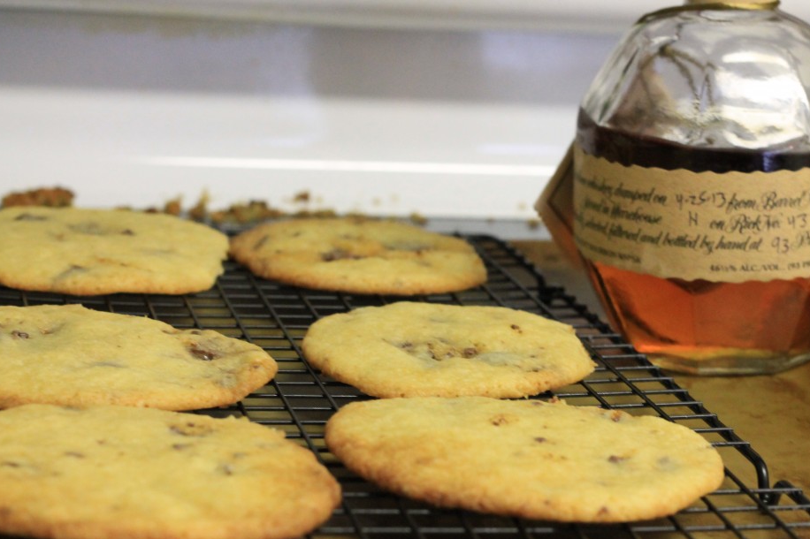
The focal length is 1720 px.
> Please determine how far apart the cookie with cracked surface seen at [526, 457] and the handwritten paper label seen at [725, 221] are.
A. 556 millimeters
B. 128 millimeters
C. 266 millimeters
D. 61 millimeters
B
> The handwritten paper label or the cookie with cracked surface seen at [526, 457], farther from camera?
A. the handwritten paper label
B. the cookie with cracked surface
A
